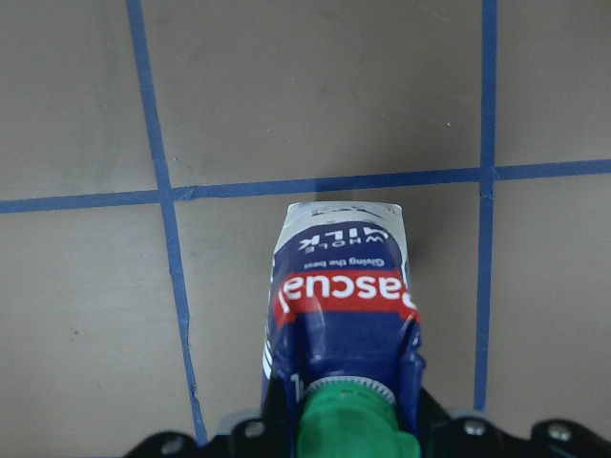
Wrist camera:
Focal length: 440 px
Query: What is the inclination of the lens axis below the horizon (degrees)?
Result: roughly 75°
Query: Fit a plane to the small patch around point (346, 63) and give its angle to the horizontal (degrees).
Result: roughly 0°
